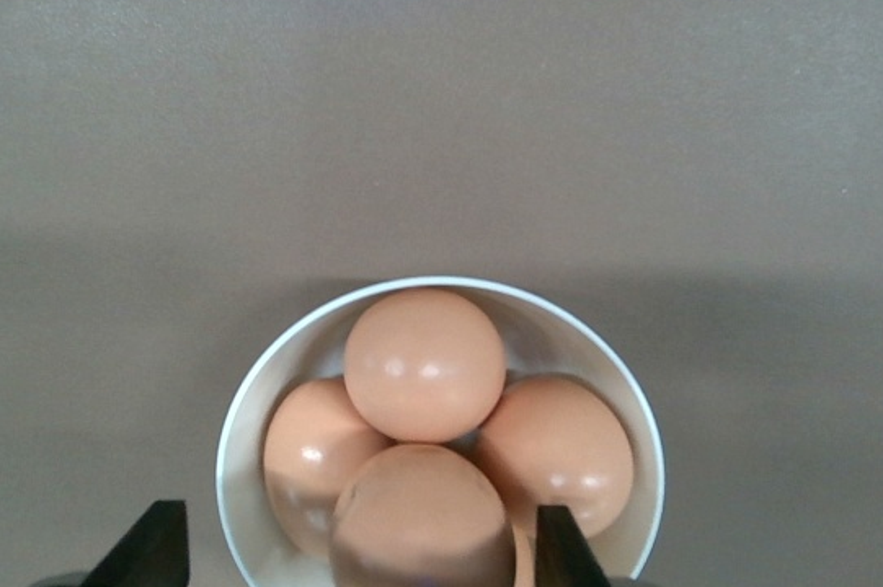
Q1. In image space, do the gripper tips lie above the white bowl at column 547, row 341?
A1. No

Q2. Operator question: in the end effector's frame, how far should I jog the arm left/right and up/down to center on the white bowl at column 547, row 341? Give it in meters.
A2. Right by 0.051 meters, up by 0.042 meters

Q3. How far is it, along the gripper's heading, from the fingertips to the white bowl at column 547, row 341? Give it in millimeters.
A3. 25 millimeters

